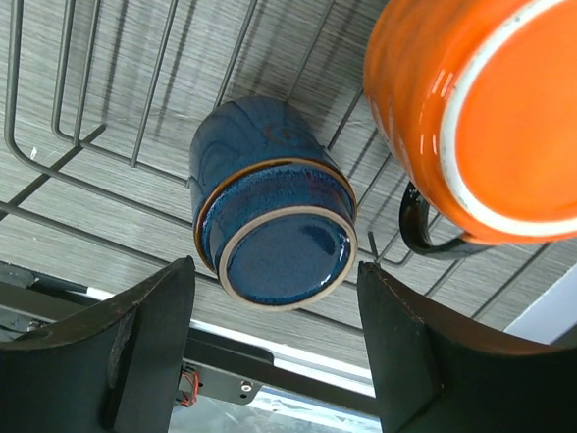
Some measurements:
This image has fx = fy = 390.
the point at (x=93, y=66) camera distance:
0.198 metres
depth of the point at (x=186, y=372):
0.320 metres
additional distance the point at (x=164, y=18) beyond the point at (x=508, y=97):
0.087 metres
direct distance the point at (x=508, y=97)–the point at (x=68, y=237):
0.261 metres
